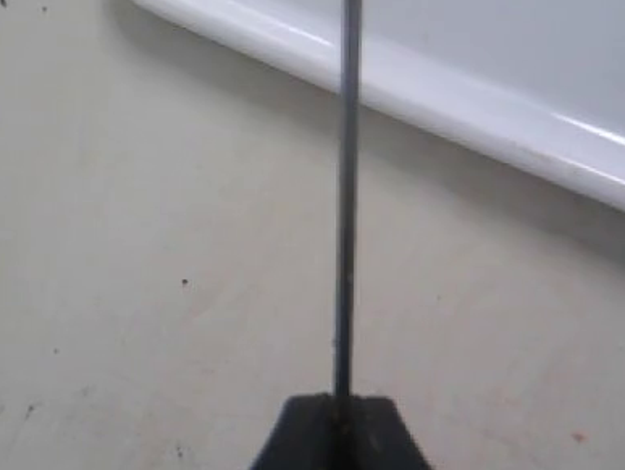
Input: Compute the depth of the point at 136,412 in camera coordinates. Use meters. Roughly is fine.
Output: 0.25 meters
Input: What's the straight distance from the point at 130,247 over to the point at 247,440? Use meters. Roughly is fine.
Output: 0.07 meters
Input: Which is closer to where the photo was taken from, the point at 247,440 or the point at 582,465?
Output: the point at 582,465
